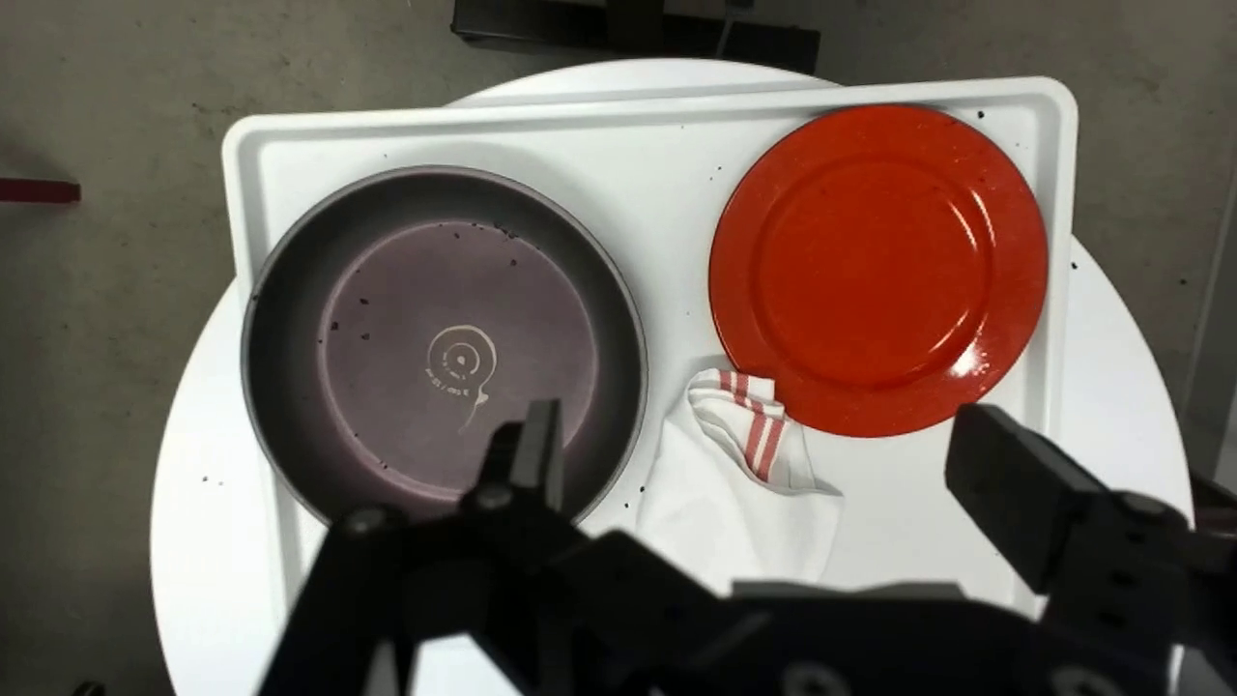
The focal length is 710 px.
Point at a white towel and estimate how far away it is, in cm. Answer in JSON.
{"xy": [744, 528], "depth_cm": 60.8}
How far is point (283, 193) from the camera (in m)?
0.576
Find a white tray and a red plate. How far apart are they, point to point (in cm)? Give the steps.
White tray: pixel (666, 107), depth ≈ 54.5 cm
Red plate: pixel (879, 271), depth ≈ 56.8 cm
Difference in the image plane ≈ 21.2 cm
Depth difference = 56.8 − 54.5 = 2.3 cm
Total distance = √(difference in the image plane² + depth difference²) = √(21.2² + 2.3²) = 21.3 cm
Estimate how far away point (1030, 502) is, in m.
0.132
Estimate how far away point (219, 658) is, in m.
0.654
